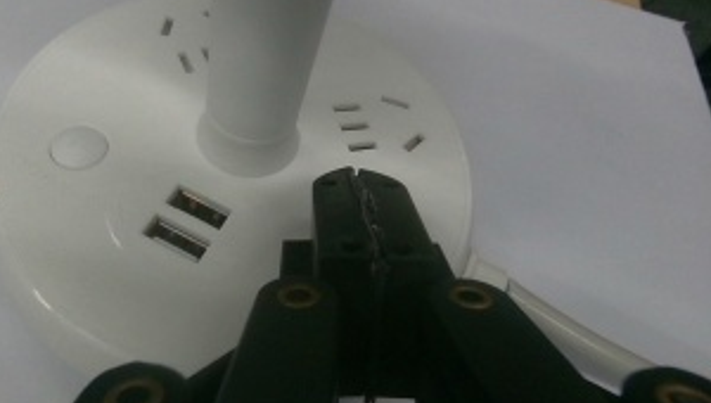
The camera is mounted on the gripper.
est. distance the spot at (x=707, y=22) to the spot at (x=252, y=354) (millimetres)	2165
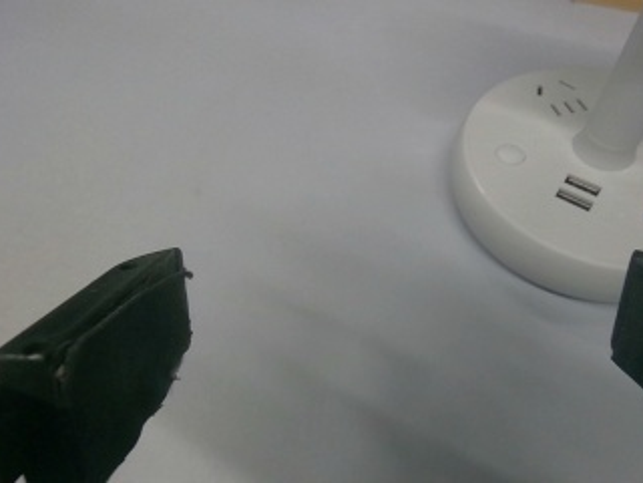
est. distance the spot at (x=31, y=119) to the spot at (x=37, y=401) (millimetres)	260
